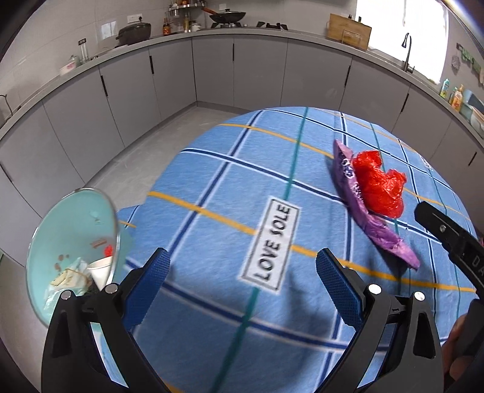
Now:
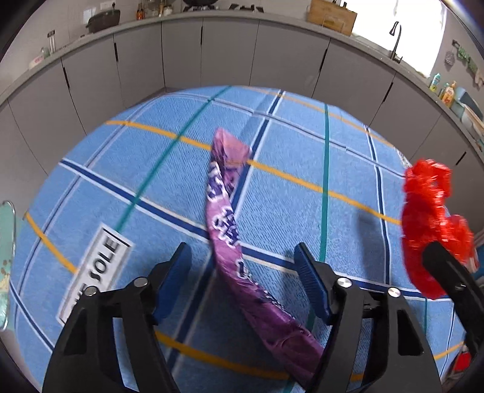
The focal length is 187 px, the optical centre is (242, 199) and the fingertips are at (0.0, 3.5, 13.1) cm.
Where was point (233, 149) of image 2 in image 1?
[346, 153]
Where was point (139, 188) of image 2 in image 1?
[290, 173]
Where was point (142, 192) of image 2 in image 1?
[293, 176]
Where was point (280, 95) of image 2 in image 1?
[342, 116]
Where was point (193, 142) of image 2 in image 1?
[309, 147]
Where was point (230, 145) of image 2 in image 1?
[346, 150]
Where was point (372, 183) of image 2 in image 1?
[408, 176]
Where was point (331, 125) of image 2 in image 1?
[378, 138]
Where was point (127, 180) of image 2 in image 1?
[277, 167]
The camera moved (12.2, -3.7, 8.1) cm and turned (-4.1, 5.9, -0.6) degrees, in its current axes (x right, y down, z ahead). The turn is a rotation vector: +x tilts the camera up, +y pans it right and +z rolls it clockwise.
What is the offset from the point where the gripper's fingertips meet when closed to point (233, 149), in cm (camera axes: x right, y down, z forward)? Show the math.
In image 1: (346, 153)
Lens distortion: too large to triangulate
Depth ≈ 13.6 cm
Right of the camera = (x − centre x) × depth / focal length = (233 − 242) × 13.6 / 187 = -0.7 cm
Down from the camera = (y − centre y) × depth / focal length = (149 − 199) × 13.6 / 187 = -3.6 cm
Offset = (right, down, depth) − fingertips = (-0.7, -3.6, 13.6) − (0.0, 3.5, 13.1) = (-0.7, -7.1, 0.5) cm
Would closing now pinch that exact spot? no
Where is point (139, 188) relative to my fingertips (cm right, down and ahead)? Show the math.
In image 1: (290, 173)
Lens distortion: too large to triangulate
Depth ≈ 14.2 cm
Right of the camera ≈ -8.7 cm
Down from the camera ≈ -0.9 cm
Offset = (right, down, depth) − fingertips = (-8.7, -0.9, 14.2) − (0.0, 3.5, 13.1) = (-8.7, -4.4, 1.1) cm
Would closing now pinch that exact spot? no
